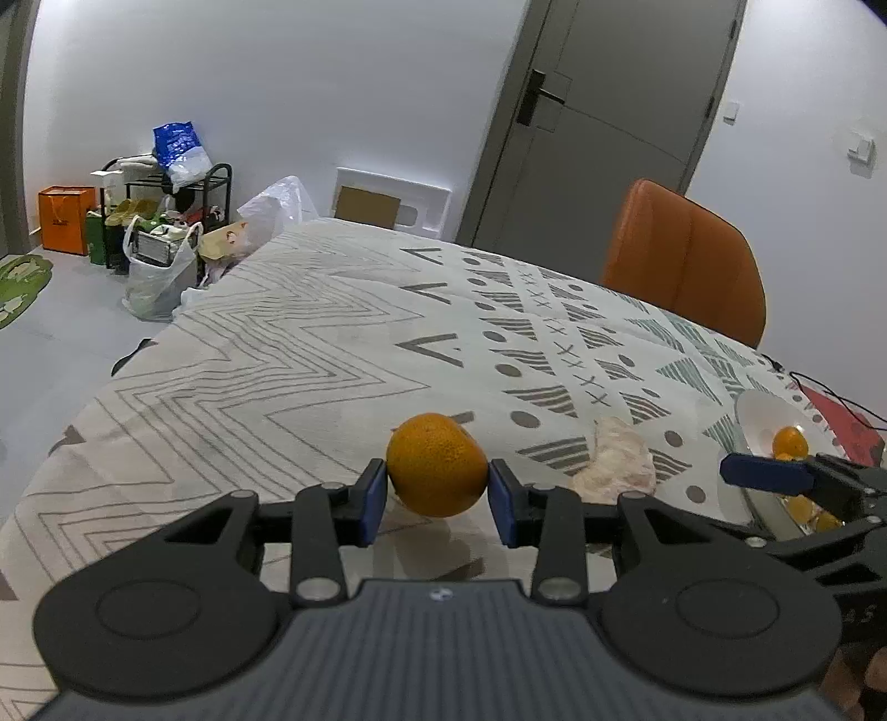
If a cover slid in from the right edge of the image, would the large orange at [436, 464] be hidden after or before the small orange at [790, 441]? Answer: after
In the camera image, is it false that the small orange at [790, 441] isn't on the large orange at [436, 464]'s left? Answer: no
